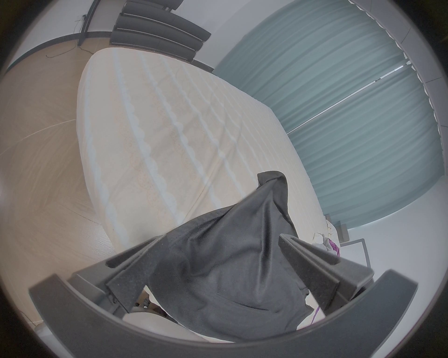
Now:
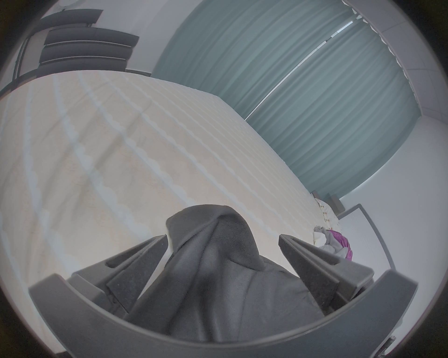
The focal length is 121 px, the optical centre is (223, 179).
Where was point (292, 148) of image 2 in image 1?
[319, 170]
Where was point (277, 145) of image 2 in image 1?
[307, 163]
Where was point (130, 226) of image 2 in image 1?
[247, 170]
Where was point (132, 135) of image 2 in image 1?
[242, 133]
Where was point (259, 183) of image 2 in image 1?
[289, 181]
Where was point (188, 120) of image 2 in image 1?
[258, 130]
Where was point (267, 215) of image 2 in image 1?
[290, 199]
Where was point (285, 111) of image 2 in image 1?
[321, 136]
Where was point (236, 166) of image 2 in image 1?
[279, 166]
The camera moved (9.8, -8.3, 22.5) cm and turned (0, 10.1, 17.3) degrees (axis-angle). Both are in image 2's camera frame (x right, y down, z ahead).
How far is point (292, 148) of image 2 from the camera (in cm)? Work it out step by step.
Match in image 1: (319, 170)
Lens distortion: too large to triangulate
Depth by eye: about 129.4 cm
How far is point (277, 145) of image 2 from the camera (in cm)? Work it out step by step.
Match in image 1: (307, 163)
Lens distortion: too large to triangulate
Depth by eye: about 133.5 cm
